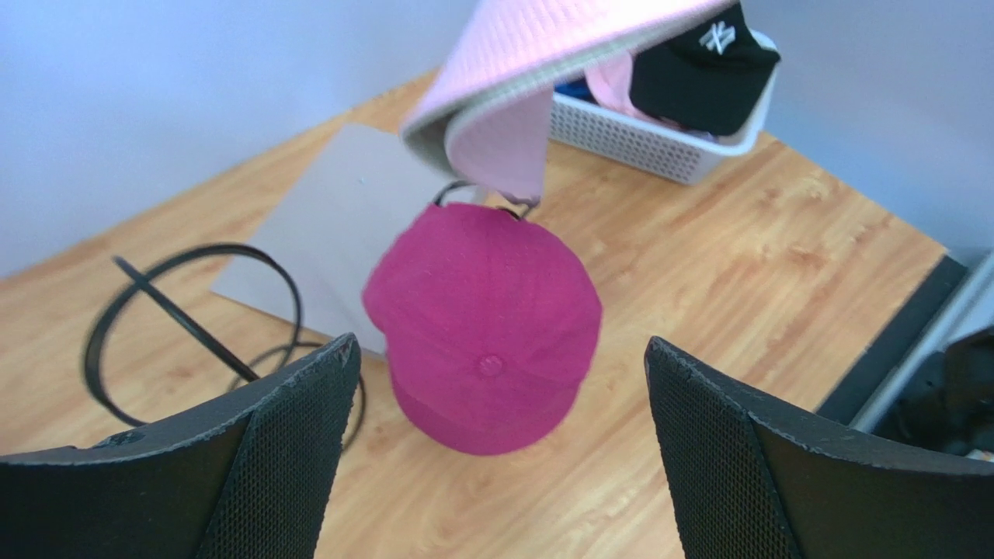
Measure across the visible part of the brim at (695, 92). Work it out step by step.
Physical size ≈ 15.2 cm
Edges: (631, 84), (757, 101)
Size in pixels = √((757 − 631)² + (101 − 84)²) = 127 px
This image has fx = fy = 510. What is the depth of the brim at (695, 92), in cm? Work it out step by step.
Distance = focal length × physical size ÷ size in pixels = 510 × 15.2 ÷ 127 = 61.0 cm
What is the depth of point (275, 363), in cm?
53.5
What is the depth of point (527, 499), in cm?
47.5
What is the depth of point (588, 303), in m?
0.371
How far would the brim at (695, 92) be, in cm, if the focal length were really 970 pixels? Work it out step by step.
Distance = focal length × physical size ÷ size in pixels = 970 × 15.2 ÷ 127 = 116.1 cm
